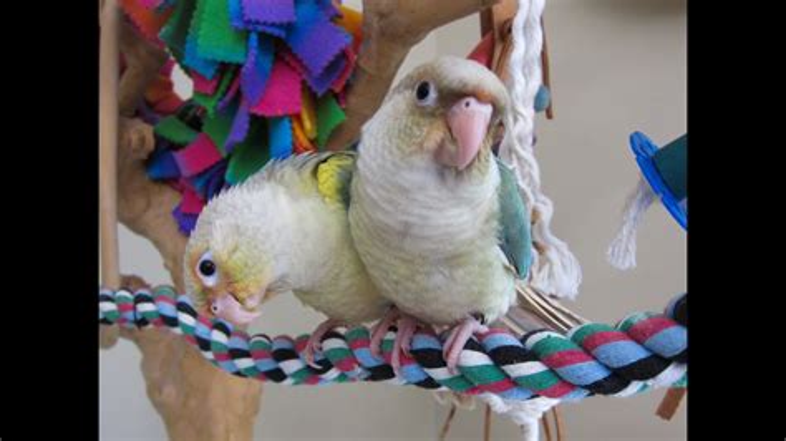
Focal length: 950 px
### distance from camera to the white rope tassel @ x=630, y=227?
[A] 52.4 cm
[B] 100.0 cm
A

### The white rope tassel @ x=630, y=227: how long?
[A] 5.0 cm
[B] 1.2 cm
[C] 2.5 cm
A

